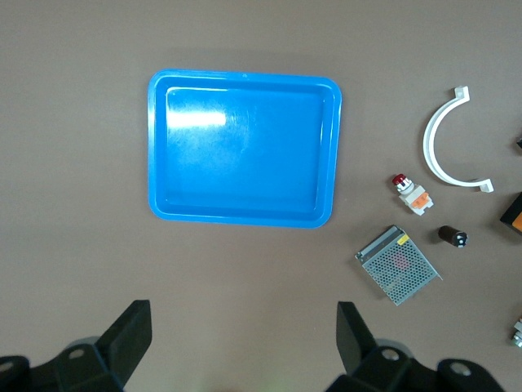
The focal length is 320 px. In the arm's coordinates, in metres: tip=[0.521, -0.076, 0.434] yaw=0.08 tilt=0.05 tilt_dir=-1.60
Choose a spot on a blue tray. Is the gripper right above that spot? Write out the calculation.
Blue tray: pixel (243, 143)
Where the gripper would land: (259, 200)
Error right in the image ≈ -0.026 m
Error up in the image ≈ 0.107 m
Image right, in the arm's axes = (cos(yaw), sin(yaw)) = (cos(0.08), sin(0.08)) = (0.997, 0.080)
Image up, in the arm's axes = (-sin(yaw), cos(yaw)) = (-0.080, 0.997)
Move = error right × image right + error up × image up = -0.026 × (0.997, 0.080) + 0.107 × (-0.080, 0.997) = (-0.034, 0.105) m
Target = tip + move = (0.521, -0.076) + (-0.034, 0.105) = (0.487, 0.029) m
Length of the move = √((-0.034)² + 0.105²) = 0.110 m
Lined up (within 0.02 m)? 0.110 ≥ 0.02, so no
